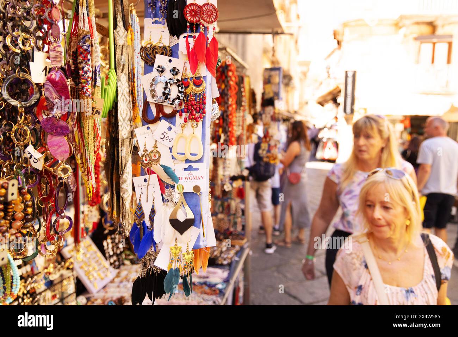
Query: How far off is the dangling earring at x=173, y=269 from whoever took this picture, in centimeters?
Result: 70.6
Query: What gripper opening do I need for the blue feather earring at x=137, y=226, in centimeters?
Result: 2.3
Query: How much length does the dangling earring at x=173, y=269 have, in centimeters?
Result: 10.3
